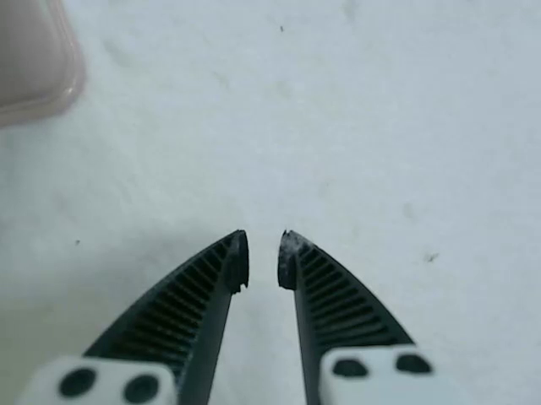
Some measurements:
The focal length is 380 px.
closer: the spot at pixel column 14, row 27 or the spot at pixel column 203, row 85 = spot at pixel column 14, row 27
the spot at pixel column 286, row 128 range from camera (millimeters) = 187
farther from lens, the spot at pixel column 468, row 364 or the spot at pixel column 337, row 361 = spot at pixel column 468, row 364
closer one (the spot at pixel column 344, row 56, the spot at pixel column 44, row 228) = spot at pixel column 44, row 228
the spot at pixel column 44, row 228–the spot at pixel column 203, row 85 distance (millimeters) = 91
